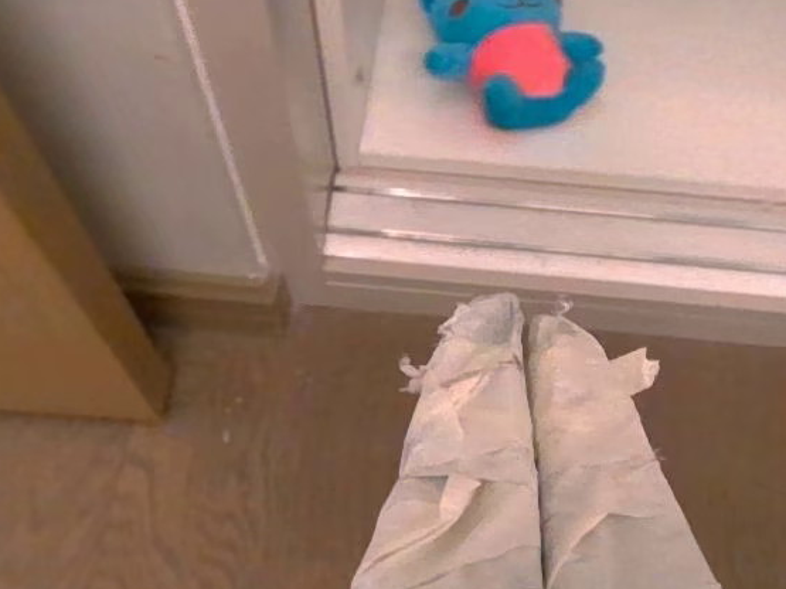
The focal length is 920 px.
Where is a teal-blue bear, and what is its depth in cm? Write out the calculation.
Position in the image: (530, 65)
Opposite edges: (441, 78), (562, 9)
Size in pixels = sqrt((562 - 441)**2 + (78 - 9)**2) = 139 px
Real size ~ 12.3 cm
Depth = focal length * real size / size in pixels = 920 * 12.3 / 139 = 81.4 cm
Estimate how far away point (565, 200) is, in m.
0.793
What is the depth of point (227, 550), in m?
0.739
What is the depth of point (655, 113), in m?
0.820
